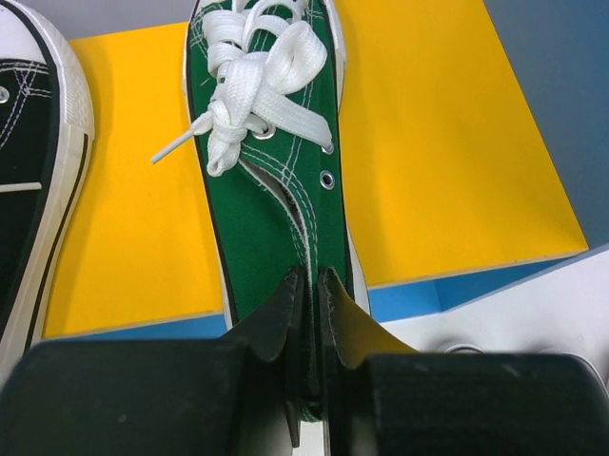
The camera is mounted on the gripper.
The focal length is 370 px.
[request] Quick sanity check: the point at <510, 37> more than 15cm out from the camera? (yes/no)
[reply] yes
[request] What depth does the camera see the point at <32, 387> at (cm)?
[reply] 3.2
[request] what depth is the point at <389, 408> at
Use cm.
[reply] 3.0
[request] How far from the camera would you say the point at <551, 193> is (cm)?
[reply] 19.7
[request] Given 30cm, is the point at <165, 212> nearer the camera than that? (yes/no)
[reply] yes
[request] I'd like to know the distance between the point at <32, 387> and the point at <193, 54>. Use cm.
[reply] 16.5
